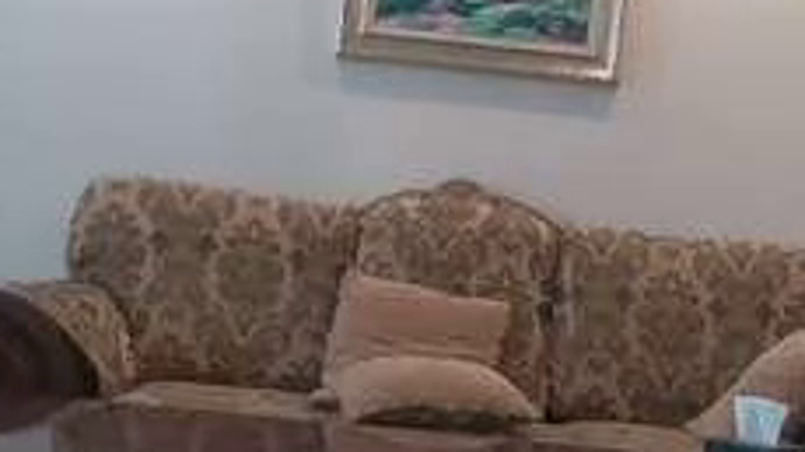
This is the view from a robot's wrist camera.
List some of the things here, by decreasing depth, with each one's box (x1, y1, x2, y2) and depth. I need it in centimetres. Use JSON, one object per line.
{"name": "beige pillow", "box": [322, 273, 511, 389], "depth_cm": 353.5}
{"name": "beige pillow", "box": [336, 357, 539, 431], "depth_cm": 303.0}

